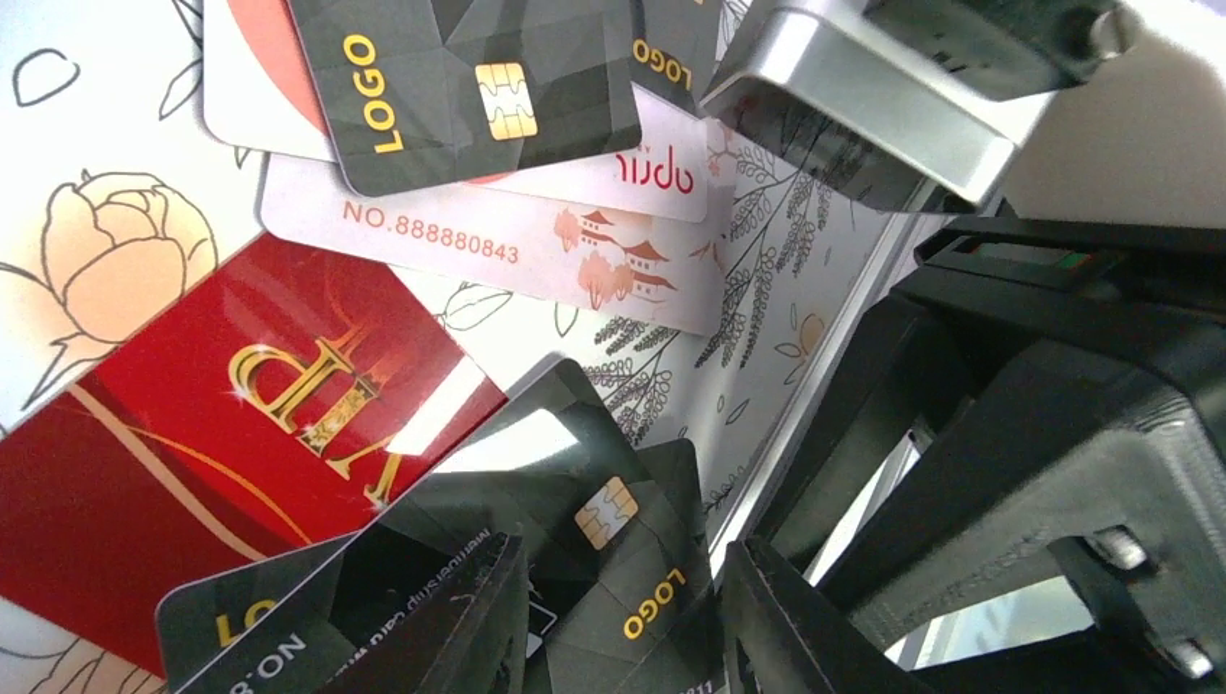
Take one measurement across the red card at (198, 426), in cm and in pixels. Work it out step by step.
Actual size ~ 3.2 cm
Edges: (131, 341), (294, 547)
Size in pixels = sqrt((294 - 131)**2 + (547 - 341)**2) = 263 px
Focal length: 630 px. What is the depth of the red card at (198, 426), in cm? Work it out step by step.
Distance from the camera = focal length * actual size / size in pixels = 630 * 3.2 / 263 = 7.7 cm
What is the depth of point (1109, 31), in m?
0.069
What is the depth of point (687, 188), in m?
0.124
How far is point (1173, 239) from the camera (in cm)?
8.8
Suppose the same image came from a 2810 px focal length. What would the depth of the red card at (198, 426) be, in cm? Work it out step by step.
Distance from the camera = focal length * actual size / size in pixels = 2810 * 3.2 / 263 = 34.2 cm
